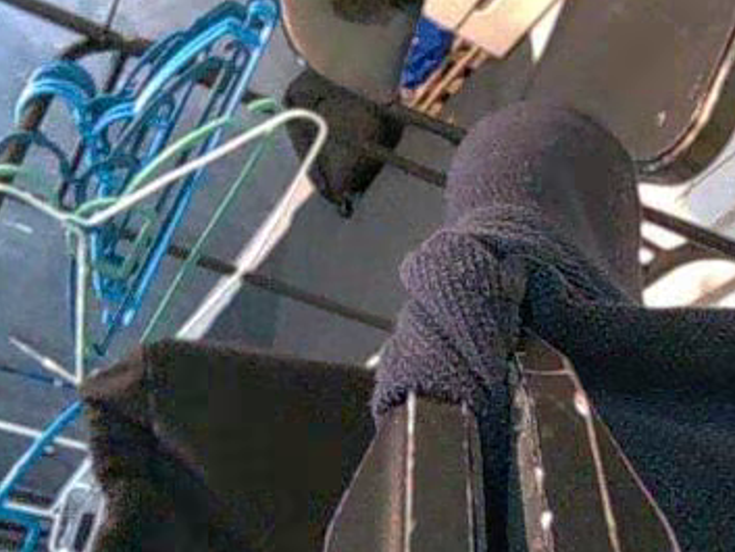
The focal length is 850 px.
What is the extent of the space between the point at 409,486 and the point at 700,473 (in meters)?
0.052

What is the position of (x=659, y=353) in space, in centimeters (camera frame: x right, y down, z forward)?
(3.7, 1.0, 10.7)

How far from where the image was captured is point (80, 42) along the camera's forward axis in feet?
2.562

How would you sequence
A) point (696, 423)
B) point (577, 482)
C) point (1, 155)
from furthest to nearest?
point (1, 155), point (696, 423), point (577, 482)

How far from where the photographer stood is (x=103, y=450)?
470mm

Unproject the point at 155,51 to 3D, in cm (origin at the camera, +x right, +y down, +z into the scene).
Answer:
(-18.3, -19.4, 73.9)

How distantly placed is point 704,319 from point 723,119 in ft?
2.054

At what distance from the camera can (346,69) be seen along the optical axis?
2.780 feet

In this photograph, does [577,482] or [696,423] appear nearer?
[577,482]

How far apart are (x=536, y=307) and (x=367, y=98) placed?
76.7 cm

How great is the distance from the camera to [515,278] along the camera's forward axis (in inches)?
3.83

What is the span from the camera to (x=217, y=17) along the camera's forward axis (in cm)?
73.9

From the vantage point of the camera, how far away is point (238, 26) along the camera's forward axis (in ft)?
2.428

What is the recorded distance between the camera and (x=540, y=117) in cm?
17.4

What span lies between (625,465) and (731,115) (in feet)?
2.211

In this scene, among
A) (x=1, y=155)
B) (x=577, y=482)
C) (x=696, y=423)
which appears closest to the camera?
(x=577, y=482)

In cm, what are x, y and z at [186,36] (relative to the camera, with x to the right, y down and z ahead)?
(-15.6, -20.7, 73.9)

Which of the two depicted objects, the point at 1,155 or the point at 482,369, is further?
the point at 1,155

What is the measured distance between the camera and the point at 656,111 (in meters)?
0.711

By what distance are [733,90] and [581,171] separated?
0.577 m

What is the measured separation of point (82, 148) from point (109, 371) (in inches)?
14.23

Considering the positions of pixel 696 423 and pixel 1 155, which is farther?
pixel 1 155

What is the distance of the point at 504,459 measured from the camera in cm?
8.3
